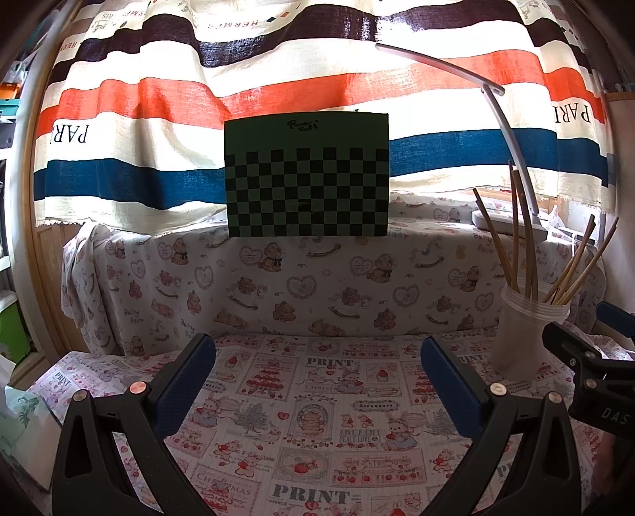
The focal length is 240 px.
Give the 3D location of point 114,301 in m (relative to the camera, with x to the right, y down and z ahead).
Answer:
(-0.339, 0.061, 0.303)

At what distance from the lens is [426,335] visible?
0.306 meters

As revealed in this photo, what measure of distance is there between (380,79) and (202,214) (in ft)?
1.239

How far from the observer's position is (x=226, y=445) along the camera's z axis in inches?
6.03

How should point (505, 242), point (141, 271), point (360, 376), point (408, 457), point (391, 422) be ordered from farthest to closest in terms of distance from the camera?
point (141, 271), point (505, 242), point (360, 376), point (391, 422), point (408, 457)

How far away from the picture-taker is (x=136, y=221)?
277 millimetres

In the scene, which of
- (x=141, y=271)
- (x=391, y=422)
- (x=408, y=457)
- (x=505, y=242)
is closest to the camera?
(x=408, y=457)

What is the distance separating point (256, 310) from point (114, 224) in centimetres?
25.9

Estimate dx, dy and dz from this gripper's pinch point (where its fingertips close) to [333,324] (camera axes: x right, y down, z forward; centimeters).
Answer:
(2.3, 4.3, 18.4)

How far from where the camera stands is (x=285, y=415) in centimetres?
19.3

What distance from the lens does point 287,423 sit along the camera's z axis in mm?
184

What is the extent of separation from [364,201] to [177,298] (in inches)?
11.44

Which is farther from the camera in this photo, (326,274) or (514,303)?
(326,274)

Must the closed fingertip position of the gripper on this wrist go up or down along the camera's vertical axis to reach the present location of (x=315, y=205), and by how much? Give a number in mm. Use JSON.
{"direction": "up", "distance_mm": 96}

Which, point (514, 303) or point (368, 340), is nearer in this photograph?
point (514, 303)

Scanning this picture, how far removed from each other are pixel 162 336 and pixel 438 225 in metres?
0.473

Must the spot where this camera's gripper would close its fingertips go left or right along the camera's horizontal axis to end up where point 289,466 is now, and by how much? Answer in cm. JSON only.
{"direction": "left", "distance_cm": 2.0}

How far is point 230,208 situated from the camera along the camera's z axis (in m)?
0.250

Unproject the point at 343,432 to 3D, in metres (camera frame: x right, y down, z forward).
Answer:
(0.024, 0.144, 0.174)

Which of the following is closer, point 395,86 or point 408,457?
point 408,457

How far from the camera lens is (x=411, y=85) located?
1.017ft

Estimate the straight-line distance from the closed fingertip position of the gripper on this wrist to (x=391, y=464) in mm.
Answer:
134

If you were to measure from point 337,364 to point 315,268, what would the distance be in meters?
0.117

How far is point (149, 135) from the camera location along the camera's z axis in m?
0.248

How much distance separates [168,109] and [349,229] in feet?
0.978

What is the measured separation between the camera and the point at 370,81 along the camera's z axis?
0.332 metres

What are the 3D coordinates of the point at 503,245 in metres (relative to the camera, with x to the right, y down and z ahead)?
(0.263, -0.028, 0.268)
